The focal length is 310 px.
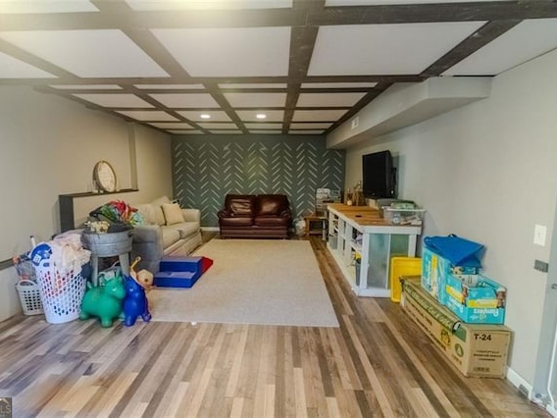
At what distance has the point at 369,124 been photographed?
12.8 feet

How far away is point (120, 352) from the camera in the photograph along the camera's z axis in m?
2.37

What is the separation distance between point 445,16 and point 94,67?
93.6 inches

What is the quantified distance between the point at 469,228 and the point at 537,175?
0.82 metres

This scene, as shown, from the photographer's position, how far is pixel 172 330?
274cm

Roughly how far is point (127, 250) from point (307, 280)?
2232 millimetres

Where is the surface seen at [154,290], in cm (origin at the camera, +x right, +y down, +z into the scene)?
(-150, 99, 362)

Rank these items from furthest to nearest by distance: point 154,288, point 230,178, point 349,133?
point 230,178 > point 349,133 > point 154,288

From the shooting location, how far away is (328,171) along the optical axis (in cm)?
740

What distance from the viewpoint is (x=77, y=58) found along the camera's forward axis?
83.4 inches

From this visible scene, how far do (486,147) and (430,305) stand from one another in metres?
1.39

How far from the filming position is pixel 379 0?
4.70 ft

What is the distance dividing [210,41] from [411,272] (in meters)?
3.07

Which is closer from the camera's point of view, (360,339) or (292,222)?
(360,339)

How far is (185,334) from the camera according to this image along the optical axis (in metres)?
2.68

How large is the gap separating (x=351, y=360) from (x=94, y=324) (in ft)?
7.64

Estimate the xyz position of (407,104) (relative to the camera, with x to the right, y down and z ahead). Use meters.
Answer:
(1.18, -0.96, 2.89)

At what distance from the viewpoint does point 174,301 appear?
10.9 feet

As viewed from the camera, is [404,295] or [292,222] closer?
[404,295]

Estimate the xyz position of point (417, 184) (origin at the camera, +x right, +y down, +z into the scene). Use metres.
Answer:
(1.66, -0.29, 3.76)

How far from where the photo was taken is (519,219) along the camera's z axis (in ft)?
7.08

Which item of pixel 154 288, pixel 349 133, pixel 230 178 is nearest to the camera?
pixel 154 288

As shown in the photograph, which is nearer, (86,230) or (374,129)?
(86,230)
